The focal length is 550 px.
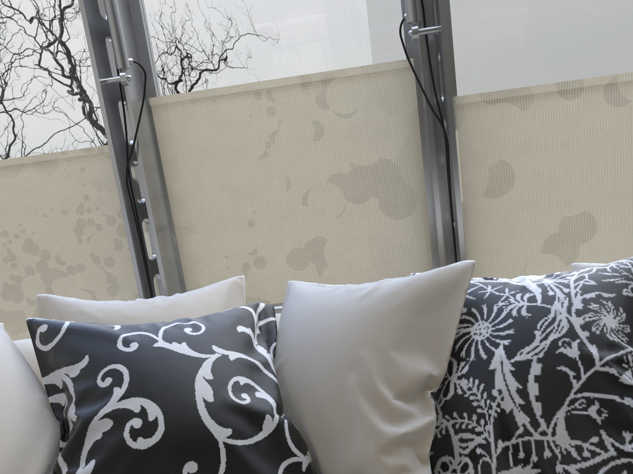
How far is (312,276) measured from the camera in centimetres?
281

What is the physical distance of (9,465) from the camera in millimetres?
939

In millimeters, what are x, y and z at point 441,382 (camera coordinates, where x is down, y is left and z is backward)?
(307, -262, -1155)

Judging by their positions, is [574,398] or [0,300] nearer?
[574,398]

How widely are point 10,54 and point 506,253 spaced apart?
2705 mm

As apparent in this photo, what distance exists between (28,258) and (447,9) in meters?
2.50

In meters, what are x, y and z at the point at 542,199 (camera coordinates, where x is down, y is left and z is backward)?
(-0.18, -1.07, -2.59)

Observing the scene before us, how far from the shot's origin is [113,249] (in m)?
2.91

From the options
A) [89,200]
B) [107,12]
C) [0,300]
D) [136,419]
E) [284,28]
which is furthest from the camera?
[0,300]

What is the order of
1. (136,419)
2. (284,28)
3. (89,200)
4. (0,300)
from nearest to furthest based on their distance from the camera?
(136,419) → (284,28) → (89,200) → (0,300)

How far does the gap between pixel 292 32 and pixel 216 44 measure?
384 millimetres

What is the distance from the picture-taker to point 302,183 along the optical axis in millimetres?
2713

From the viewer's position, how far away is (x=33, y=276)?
301cm

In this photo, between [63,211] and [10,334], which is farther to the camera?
[10,334]

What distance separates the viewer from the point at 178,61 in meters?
2.72

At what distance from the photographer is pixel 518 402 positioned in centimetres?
107

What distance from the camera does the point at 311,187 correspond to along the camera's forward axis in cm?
271

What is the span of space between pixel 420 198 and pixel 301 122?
2.24 ft

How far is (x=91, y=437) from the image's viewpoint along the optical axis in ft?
3.30

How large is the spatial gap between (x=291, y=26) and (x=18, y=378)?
206cm

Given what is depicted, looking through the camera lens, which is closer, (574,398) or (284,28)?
(574,398)

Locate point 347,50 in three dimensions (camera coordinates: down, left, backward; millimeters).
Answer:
(-890, -146, -2617)

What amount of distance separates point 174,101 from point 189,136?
180mm
